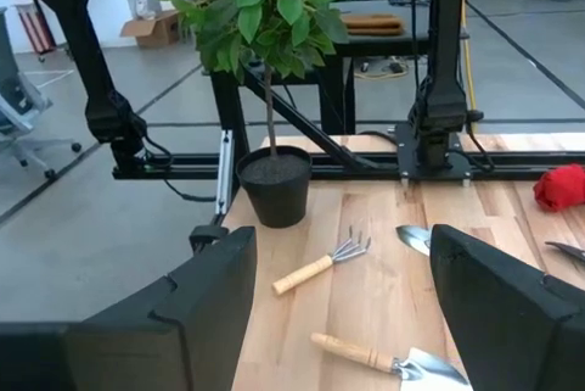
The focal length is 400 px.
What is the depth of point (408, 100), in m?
3.29
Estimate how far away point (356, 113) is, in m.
3.13
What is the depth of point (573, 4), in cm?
560.3
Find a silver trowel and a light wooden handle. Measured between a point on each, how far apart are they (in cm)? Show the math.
Silver trowel: at (427, 373), depth ≈ 40.3 cm
Light wooden handle: at (305, 273), depth ≈ 53.3 cm
Gap across the image ≈ 14.5 cm
Depth gap = 53.3 - 40.3 = 13.0 cm
Straight-line distance = √(gap across the image² + depth gap²) = √(14.5² + 13.0²) = 19.5 cm
